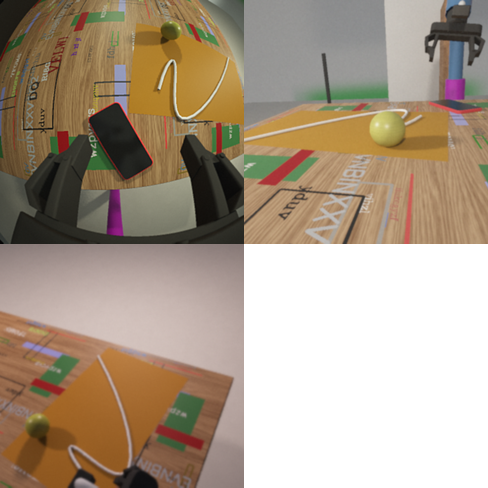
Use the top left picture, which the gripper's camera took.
Tell me whether pixel (186,181) is closer to the camera than pixel (53,77).
no
Depth check: which is nearer the camera, the phone @ (120,140) or pixel (213,68)? Tell me briefly.
Closer: the phone @ (120,140)
Depth estimate for pixel (142,222), please. Tell me briefly.
Roughly 874 millimeters.
Estimate depth: the ball @ (171,30). Tell me briefly.
187 millimeters, roughly.
Pixel (27,144) — depth? Tell me briefly.
Somewhere near 200 millimeters.
Pixel (96,128) is how far from the camera? Tell me briefly.
Roughly 201 millimeters from the viewpoint.
